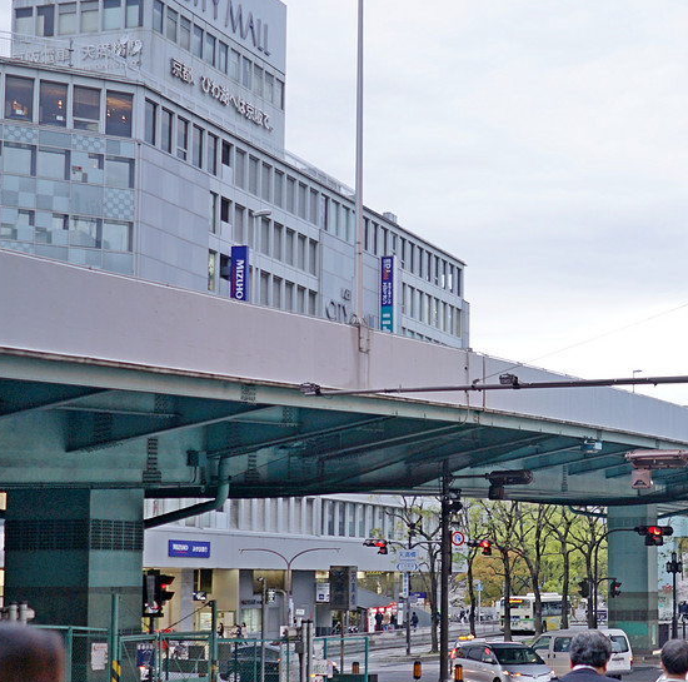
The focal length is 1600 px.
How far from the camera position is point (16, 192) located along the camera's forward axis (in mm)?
63593

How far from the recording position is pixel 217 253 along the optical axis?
238 feet

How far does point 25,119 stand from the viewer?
64165 mm

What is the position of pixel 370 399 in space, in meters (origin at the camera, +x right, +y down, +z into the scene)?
(0.47, 1.04, 28.31)

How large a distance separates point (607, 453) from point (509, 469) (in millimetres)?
3180

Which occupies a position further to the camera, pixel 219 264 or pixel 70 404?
pixel 219 264

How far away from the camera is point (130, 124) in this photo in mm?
65935

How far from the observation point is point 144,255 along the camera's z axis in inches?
2591

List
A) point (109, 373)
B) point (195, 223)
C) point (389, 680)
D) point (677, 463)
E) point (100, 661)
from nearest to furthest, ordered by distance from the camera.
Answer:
point (109, 373), point (100, 661), point (677, 463), point (389, 680), point (195, 223)

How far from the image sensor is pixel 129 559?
29.8m

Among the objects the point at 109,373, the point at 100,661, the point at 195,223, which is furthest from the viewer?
the point at 195,223

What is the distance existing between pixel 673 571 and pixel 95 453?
50928mm

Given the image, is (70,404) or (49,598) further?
(49,598)

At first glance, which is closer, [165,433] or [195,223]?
[165,433]

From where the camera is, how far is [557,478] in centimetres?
5027

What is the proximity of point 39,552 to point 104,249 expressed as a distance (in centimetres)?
3640

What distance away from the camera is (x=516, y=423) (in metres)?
34.8

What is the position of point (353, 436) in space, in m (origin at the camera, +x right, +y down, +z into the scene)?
(0.19, 1.96, 33.06)

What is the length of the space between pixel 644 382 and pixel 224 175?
5044cm

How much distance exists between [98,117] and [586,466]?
88.2ft

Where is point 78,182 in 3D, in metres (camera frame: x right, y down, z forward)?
(-10.70, -6.39, 64.42)

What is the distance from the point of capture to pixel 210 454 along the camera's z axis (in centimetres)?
3119

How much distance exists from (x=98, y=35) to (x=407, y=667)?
3128cm
